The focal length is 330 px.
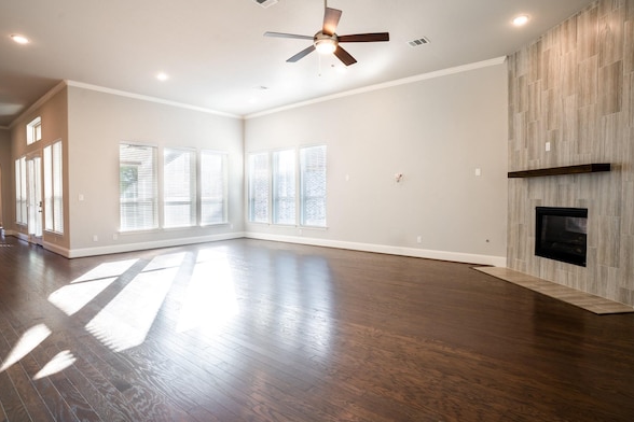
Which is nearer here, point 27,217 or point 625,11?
point 625,11

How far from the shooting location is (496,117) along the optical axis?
17.5 ft

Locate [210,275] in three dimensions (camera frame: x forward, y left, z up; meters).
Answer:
(4.98, 1.59, -0.96)

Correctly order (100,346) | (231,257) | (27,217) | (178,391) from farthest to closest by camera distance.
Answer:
(27,217), (231,257), (100,346), (178,391)

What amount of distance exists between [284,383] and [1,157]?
506 inches

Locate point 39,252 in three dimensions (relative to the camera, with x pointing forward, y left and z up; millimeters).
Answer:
(7080, 5891, -875)

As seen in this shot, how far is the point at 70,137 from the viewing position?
6361 millimetres

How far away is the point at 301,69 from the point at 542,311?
500 centimetres

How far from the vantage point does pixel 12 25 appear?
4.18 metres

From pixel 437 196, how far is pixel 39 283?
6.29 metres

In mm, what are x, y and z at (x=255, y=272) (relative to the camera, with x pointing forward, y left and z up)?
(5090, 952, -949)

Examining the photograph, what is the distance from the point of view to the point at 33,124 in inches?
331

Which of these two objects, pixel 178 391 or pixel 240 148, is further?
pixel 240 148

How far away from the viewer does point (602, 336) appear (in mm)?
2758

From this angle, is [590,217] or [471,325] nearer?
[471,325]

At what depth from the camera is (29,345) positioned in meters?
2.71

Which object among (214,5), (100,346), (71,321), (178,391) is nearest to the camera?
(178,391)

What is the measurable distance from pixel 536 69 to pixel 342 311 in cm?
442

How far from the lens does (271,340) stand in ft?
8.96

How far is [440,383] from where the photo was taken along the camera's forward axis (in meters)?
2.08

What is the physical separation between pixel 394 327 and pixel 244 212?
7189mm

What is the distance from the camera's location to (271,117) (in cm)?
870

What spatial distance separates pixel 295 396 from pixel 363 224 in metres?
5.22
